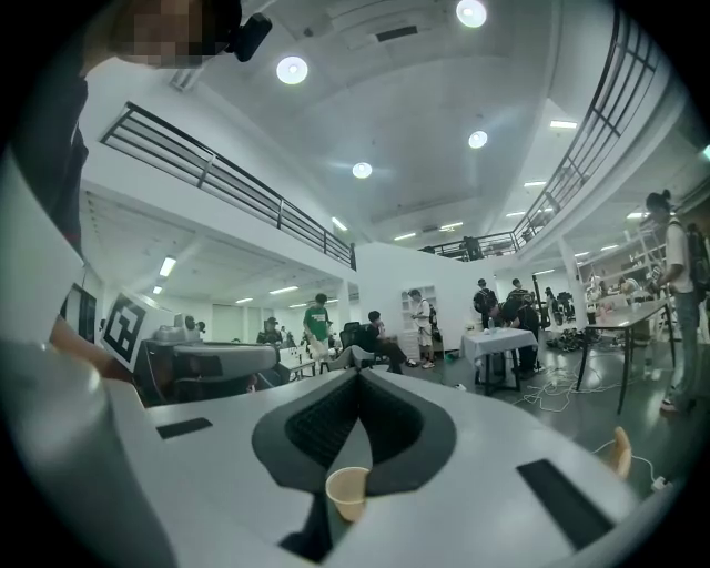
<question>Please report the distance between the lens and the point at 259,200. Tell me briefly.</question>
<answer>The camera is separated from the point at 259,200 by 2.62 m.</answer>
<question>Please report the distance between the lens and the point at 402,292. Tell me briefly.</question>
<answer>The camera is separated from the point at 402,292 by 5.03 m.</answer>
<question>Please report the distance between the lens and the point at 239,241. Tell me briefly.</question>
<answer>The camera is separated from the point at 239,241 by 2.22 m.</answer>
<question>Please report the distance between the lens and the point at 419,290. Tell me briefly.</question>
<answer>The camera is separated from the point at 419,290 by 4.79 m.</answer>
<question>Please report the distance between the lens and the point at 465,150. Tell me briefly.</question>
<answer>The camera is separated from the point at 465,150 by 4.18 m.</answer>
